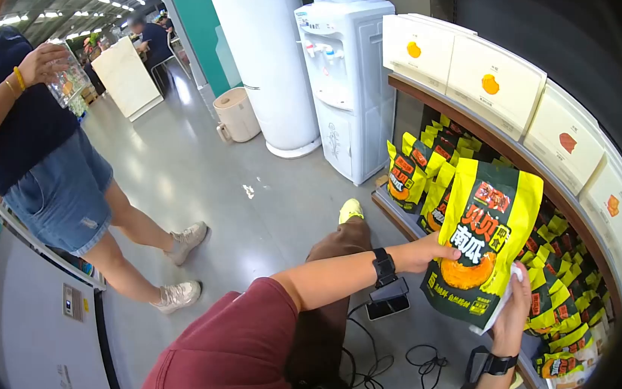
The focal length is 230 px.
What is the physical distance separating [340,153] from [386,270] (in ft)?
2.285

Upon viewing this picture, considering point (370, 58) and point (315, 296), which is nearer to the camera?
point (315, 296)

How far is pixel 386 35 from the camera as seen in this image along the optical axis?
451 mm

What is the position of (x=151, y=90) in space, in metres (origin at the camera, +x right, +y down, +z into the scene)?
(-1.802, -1.173, 1.982)

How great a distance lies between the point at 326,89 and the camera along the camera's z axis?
83.0 cm

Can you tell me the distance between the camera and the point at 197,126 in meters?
1.857

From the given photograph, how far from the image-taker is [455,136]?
2.407 feet

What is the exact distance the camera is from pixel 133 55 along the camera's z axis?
157.9cm

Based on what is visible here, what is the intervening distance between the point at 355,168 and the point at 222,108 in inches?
34.90

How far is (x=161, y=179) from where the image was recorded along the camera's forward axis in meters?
1.571

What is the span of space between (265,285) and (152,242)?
0.757 metres

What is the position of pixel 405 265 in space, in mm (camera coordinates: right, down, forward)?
(172, 129, 379)

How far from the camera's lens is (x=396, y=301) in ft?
2.490

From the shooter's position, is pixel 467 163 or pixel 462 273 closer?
pixel 462 273

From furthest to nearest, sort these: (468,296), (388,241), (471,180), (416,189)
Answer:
(388,241)
(416,189)
(471,180)
(468,296)

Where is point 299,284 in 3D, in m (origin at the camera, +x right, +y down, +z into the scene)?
(-0.016, 0.147, 0.357)

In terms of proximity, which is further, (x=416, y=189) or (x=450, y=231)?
(x=416, y=189)

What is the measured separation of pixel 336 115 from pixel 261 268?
27.26 inches

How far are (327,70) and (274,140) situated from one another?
0.556 meters

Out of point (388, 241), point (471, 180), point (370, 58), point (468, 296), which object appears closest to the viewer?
point (468, 296)

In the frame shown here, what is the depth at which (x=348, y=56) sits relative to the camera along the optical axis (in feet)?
1.997

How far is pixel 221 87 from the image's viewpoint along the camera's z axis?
55.58 inches

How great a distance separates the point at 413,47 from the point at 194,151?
65.87 inches
